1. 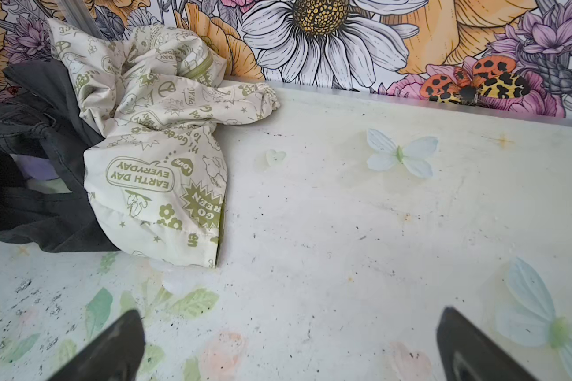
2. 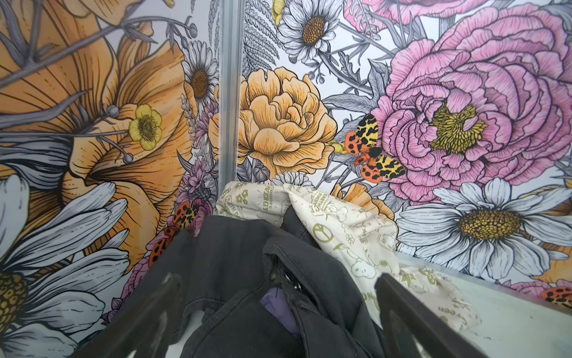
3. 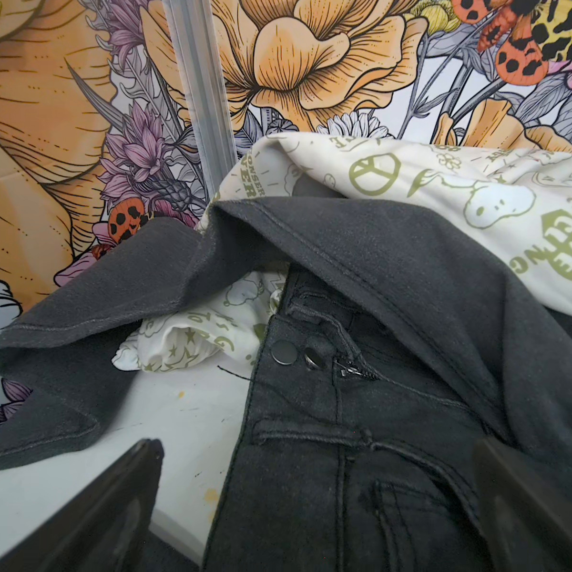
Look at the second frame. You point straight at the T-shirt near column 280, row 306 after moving 0 cm right and 19 cm down.
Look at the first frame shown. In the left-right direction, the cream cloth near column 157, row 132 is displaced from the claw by 18 cm left.
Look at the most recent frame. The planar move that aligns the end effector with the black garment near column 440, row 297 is 6 cm right and 1 cm up.
